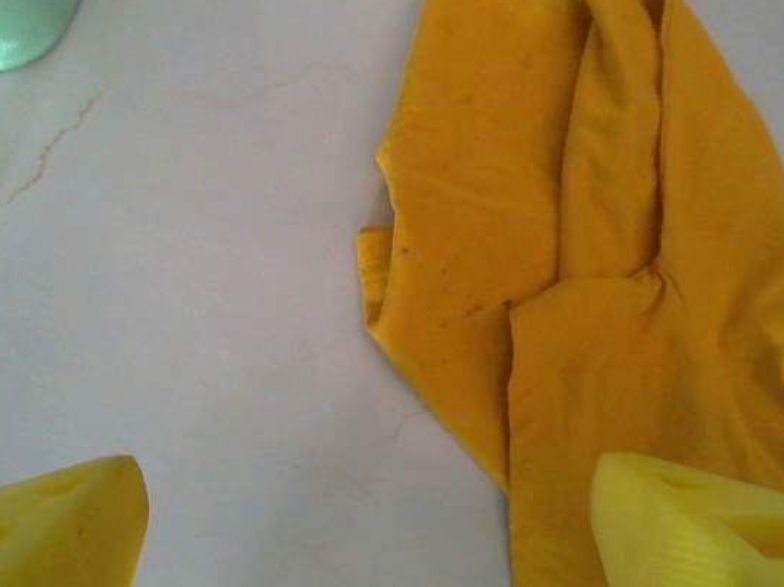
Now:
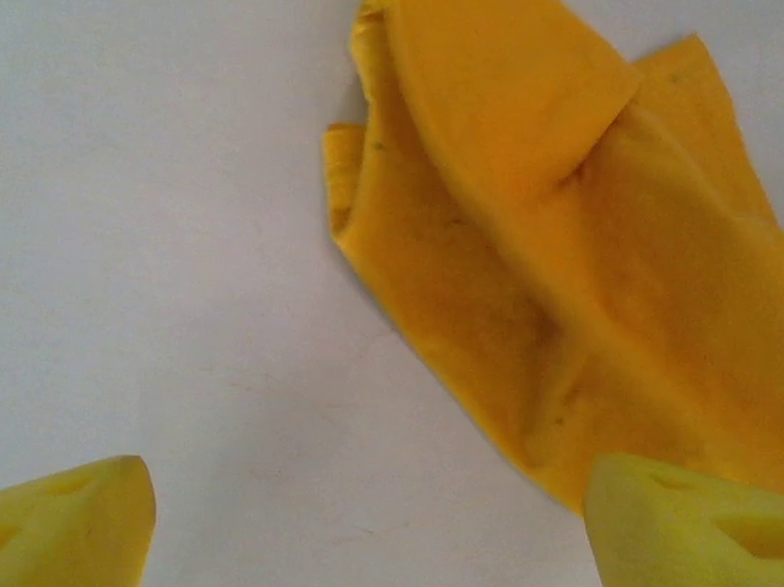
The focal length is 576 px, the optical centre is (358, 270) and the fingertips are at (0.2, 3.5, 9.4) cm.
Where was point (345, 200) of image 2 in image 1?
[377, 295]
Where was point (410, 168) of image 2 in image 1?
[432, 268]
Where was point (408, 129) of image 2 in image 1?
[429, 235]
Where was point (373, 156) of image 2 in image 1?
[399, 257]
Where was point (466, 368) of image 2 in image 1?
[493, 443]
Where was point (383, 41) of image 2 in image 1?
[406, 154]
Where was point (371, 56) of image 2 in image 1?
[397, 168]
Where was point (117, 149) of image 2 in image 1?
[179, 256]
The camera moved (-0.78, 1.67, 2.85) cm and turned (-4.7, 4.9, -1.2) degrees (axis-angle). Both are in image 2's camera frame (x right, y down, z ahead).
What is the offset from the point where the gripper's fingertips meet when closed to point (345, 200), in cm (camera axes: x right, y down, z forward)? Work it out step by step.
In image 1: (377, 295)
Lens distortion: small
Without the rotation = (377, 295) rotated by (4.7, -4.9, 1.2) degrees = (328, 248)
Shift in y = 248 - 200 = 48 px
Pixels from centre = 248 - 270 = -22 px
Depth = (focal length * move down - pixels from centre * move ahead) / shift = (576 * 1.67 - (-22) * 2.85) / 48 = (961.92 - (-62.7)) / 48 = 1024.62 / 48 = 21.3 cm
Right of the camera = (x - centre x) * depth / focal length = (345 - 358) * 21.3 / 576 = -0.5 cm
Down from the camera = (y - centre y) * depth / focal length = (200 - 270) * 21.3 / 576 = -2.6 cm
Offset = (right, down, depth) - fingertips = (-0.5, -2.6, 21.3) - (0.2, 3.5, 9.4) = (-0.7, -6.1, 11.9) cm
Between the fingers? no
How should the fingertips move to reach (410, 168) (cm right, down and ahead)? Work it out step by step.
In image 1: (432, 268)
Lens distortion: small
Without the rotation = (432, 268) rotated by (4.7, -4.9, 1.2) degrees = (383, 222)
Shift in y = 222 - 168 = 54 px
Pixels from centre = 222 - 270 = -48 px
Depth = (focal length * move down - pixels from centre * move ahead) / shift = (576 * 1.67 - (-48) * 2.85) / 54 = (961.92 - (-136.8)) / 54 = 1098.72 / 54 = 20.3 cm
Right of the camera = (x - centre x) * depth / focal length = (410 - 358) * 20.3 / 576 = 1.8 cm
Down from the camera = (y - centre y) * depth / focal length = (168 - 270) * 20.3 / 576 = -3.6 cm
Offset = (right, down, depth) - fingertips = (1.8, -3.6, 20.3) - (0.2, 3.5, 9.4) = (1.6, -7.1, 10.9) cm
Between the fingers? no
